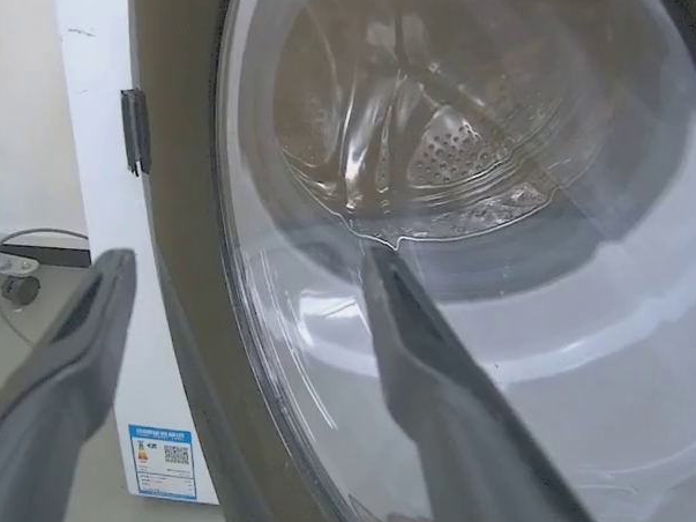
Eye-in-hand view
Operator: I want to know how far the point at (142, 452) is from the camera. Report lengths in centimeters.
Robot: 59.2 cm
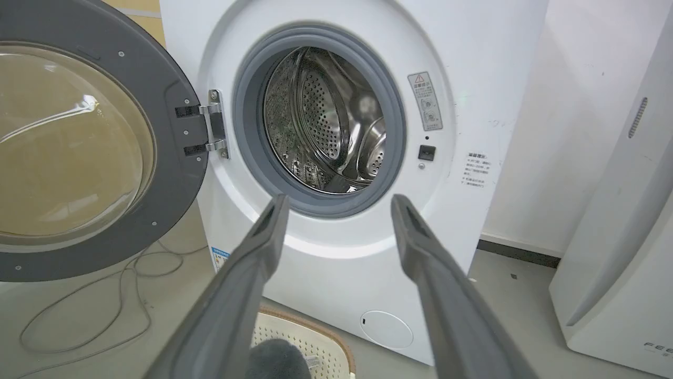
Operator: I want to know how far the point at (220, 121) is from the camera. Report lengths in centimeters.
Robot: 51.8 cm
